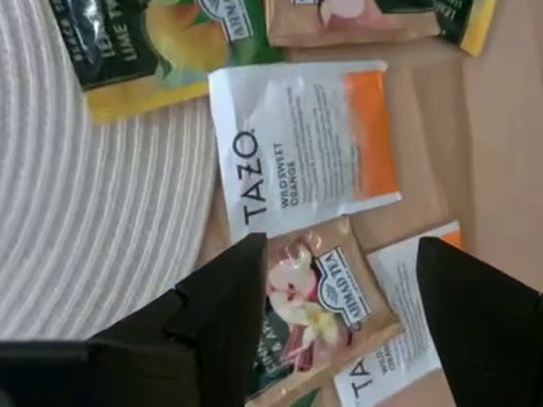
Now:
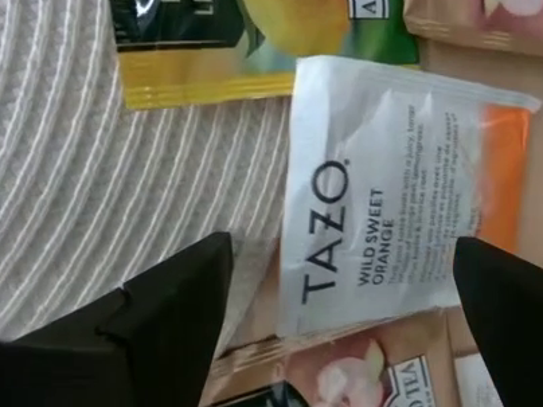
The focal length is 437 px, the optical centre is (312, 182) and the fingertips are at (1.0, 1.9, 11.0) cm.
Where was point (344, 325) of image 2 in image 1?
[280, 236]
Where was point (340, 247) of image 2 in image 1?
[263, 185]
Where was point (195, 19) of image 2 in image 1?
[126, 63]
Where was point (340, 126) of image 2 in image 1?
[243, 109]
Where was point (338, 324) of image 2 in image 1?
[274, 235]
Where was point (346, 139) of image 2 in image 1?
[249, 116]
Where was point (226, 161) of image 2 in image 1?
[167, 147]
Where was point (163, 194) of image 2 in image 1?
[130, 176]
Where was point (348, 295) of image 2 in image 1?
[277, 215]
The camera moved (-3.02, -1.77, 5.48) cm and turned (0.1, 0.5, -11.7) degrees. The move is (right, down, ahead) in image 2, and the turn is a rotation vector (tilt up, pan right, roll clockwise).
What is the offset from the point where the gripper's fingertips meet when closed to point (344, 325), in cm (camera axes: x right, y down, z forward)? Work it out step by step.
Match in image 1: (280, 236)
Lens distortion: small
Without the rotation = (280, 236) rotated by (-0.1, -0.5, 11.7) degrees = (266, 229)
Disparity in y = 229 − 325 = -96 px
Pixels from centre = 229 − 182 = 47 px
Depth = (focal length × move down − pixels from centre × move ahead) / disparity = (437 × (-1.77) − 47 × 5.48) / (-96) = (-773.49 − 257.56) / (-96) = -1031.05 / (-96) = 10.7 cm
Right of the camera = (x − centre x) × depth / focal length = (344 − 312) × 10.7 / 437 = 0.8 cm
Down from the camera = (y − centre y) × depth / focal length = (325 − 182) × 10.7 / 437 = 3.5 cm
From the fingertips = (right, down, depth) − fingertips = (0.8, 3.5, 10.7) − (1.0, 1.9, 11.0) = (-0.2, 1.6, -0.3) cm
Between the fingers? maybe
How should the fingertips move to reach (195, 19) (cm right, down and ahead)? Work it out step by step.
Match in image 1: (126, 63)
Lens distortion: small
Without the rotation = (126, 63) rotated by (-0.1, -0.5, 11.7) degrees = (150, 28)
Disparity in x = 150 − 195 = -45 px
Pixels from centre = 150 − 312 = -162 px
Depth = (focal length × move right − pixels from centre × move ahead) / disparity = (437 × (-3.02) − (-162) × 5.48) / (-45) = (-1319.74 − (-887.76)) / (-45) = -431.98 / (-45) = 9.6 cm
Right of the camera = (x − centre x) × depth / focal length = (195 − 312) × 9.6 / 437 = -2.6 cm
Down from the camera = (y − centre y) × depth / focal length = (19 − 182) × 9.6 / 437 = -3.6 cm
From the fingertips = (right, down, depth) − fingertips = (-2.6, -3.6, 9.6) − (1.0, 1.9, 11.0) = (-3.6, -5.5, -1.4) cm
Between the fingers? no
